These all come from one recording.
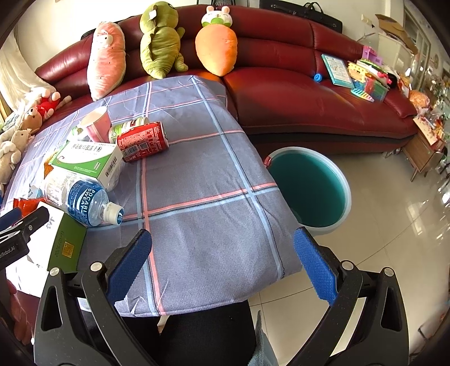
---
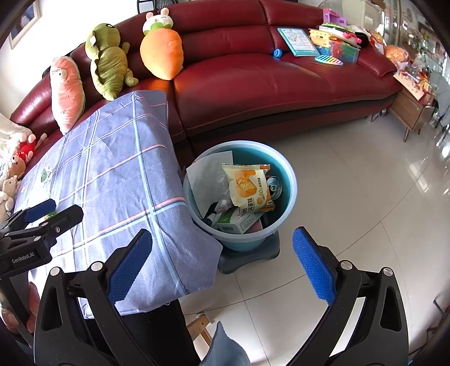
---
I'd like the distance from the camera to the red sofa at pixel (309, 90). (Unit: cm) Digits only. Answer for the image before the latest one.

68.6

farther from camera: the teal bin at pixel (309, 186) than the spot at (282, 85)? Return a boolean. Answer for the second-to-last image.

false

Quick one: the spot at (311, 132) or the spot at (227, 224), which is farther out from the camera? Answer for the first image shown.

spot at (311, 132)

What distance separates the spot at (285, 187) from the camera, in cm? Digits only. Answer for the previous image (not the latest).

50.0

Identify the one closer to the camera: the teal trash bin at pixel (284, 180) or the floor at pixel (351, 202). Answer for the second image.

teal trash bin

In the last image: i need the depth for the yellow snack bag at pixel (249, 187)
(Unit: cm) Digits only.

35.3

